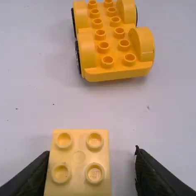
claw tip to the yellow two-by-two stud block at pixel 79,163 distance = 1.7 centimeters.
